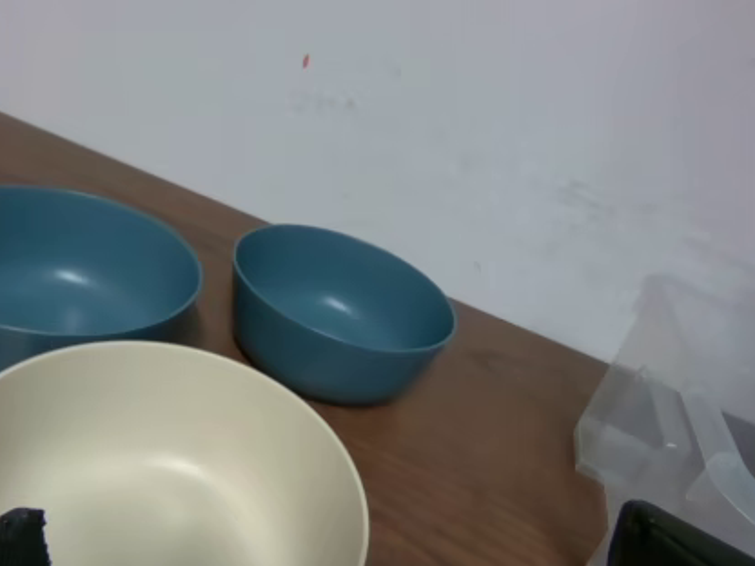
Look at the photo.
Prompt: whats the distance gripper tips -> the cream bowl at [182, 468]
Response: 22.5 centimetres

